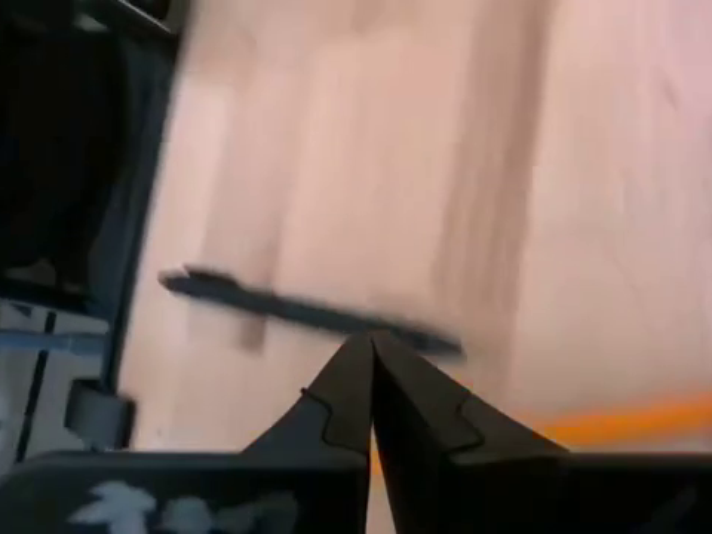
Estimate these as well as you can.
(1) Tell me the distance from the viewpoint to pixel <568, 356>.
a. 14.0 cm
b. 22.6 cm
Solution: a
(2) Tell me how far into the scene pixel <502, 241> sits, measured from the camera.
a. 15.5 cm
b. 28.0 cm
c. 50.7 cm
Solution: a
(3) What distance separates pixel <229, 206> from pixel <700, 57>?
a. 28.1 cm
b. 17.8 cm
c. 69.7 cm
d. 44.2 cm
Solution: b
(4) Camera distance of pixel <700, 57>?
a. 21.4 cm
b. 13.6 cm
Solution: b
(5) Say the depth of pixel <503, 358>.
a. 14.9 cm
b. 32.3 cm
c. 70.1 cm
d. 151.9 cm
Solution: a
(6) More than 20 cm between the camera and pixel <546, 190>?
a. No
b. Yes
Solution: a
